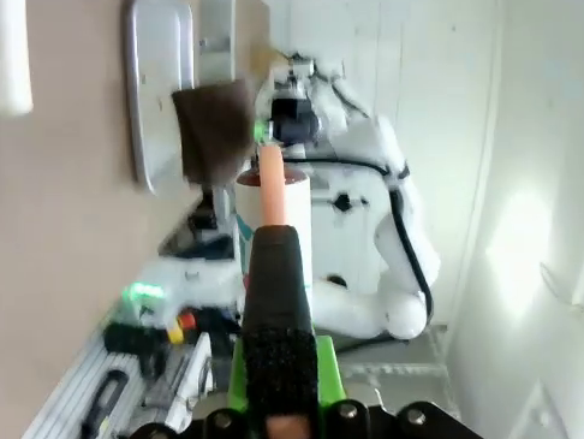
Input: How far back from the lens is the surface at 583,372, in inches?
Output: approx. 74.6 in
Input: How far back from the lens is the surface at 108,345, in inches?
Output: approx. 34.7 in
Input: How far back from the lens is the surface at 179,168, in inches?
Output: approx. 34.8 in
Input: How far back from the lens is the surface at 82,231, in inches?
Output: approx. 21.4 in
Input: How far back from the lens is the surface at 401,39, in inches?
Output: approx. 138.7 in
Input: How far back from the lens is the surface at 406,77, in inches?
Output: approx. 142.6 in
